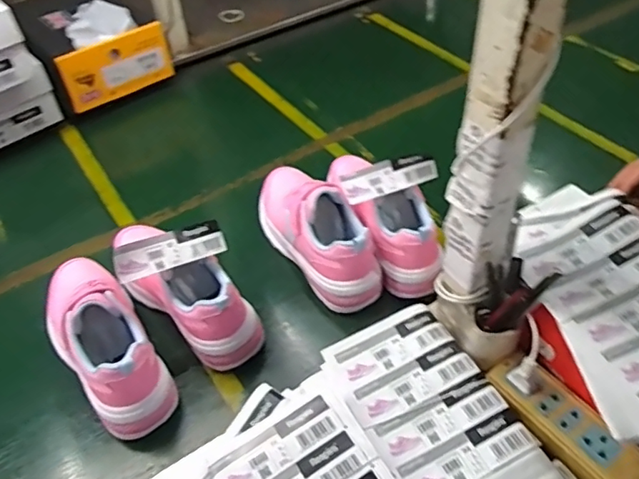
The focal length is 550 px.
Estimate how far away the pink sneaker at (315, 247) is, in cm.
72.9
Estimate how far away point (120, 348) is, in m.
0.58
